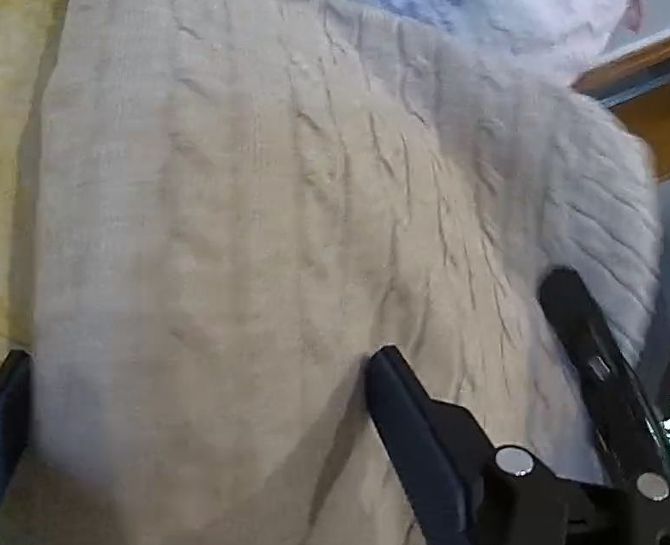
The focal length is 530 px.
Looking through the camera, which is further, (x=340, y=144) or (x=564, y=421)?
(x=564, y=421)

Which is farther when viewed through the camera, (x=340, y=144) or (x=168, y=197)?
(x=340, y=144)

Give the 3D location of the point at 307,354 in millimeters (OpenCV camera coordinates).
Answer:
(-6, 18, 118)

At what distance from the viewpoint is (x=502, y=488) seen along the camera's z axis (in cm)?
8.1

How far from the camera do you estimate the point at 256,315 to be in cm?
11.0

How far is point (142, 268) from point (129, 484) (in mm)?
42

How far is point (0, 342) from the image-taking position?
10.7cm

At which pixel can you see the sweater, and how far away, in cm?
(254, 265), 11.3 cm

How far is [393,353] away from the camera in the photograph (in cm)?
12.3

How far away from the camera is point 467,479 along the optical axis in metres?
0.084

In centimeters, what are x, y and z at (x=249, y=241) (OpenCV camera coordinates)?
(-1.9, -0.7, 11.4)

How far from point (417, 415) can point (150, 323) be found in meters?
0.056

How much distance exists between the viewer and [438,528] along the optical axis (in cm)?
8.5

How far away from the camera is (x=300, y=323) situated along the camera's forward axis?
4.67 inches

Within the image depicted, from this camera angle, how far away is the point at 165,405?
92mm

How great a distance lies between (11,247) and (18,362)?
0.122 ft

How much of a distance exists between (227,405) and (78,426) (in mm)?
30

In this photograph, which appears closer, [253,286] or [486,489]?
[486,489]
